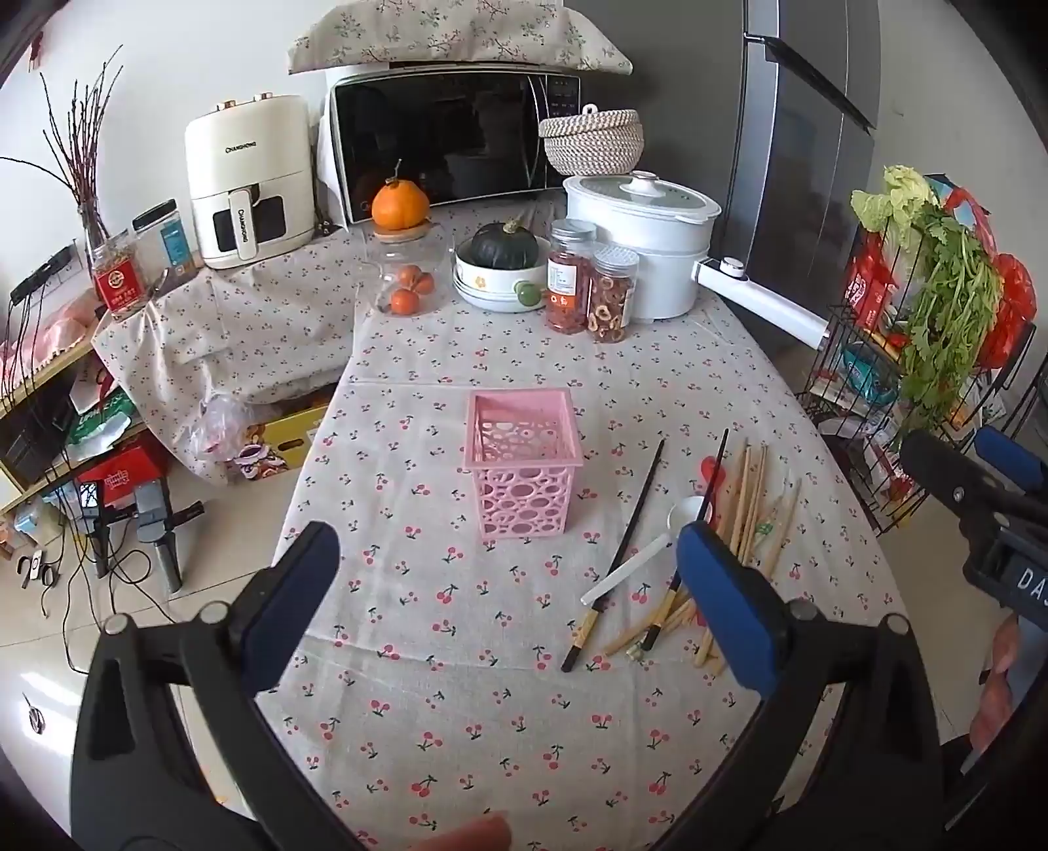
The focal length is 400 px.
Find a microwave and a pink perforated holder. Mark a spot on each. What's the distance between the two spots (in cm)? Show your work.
Microwave: pixel (460, 128), depth ≈ 54.9 cm
Pink perforated holder: pixel (522, 435), depth ≈ 33.0 cm
Gap across the image ≈ 50.1 cm
Depth gap = 54.9 − 33.0 = 21.9 cm
Straight-line distance = √(gap across the image² + depth gap²) = √(50.1² + 21.9²) = 54.7 cm
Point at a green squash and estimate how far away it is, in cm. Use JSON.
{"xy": [500, 246], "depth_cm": 53.3}
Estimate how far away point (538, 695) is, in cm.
22.4
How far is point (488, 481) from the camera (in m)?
0.267
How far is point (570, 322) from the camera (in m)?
0.526
